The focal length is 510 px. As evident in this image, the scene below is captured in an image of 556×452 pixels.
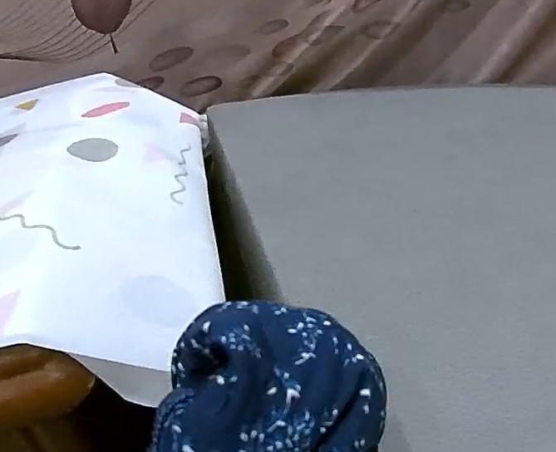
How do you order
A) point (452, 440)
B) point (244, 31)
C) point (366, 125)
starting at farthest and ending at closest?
point (244, 31) > point (366, 125) > point (452, 440)

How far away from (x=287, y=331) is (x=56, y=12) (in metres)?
0.455

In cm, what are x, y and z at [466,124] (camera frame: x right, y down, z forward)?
(14.8, -8.5, 38.5)

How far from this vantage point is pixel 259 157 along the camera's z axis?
0.337 metres

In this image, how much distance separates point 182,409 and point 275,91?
1.389 feet

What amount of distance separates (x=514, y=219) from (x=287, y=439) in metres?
0.212

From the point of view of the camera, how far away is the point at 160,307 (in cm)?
18.9

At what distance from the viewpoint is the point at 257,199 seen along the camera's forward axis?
0.282 m

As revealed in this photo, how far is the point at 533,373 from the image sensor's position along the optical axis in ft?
0.522

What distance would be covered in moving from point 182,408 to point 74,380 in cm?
8.3

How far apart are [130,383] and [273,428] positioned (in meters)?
0.091

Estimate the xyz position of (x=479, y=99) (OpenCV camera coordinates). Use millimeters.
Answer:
(187, -125, 448)

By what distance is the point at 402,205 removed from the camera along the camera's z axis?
0.269 m

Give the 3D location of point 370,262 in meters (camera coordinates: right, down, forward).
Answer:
(0.041, 0.016, 0.223)

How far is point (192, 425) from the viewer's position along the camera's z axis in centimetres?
8.3

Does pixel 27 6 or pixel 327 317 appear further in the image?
pixel 27 6

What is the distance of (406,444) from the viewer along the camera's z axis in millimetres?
138

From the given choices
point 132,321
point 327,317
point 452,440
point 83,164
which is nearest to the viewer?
point 327,317

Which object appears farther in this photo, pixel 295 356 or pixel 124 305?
pixel 124 305

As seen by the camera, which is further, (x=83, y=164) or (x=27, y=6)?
(x=27, y=6)

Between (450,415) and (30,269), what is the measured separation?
15.7 centimetres

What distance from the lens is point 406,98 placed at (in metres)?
0.445

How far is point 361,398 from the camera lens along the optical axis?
3.78 inches
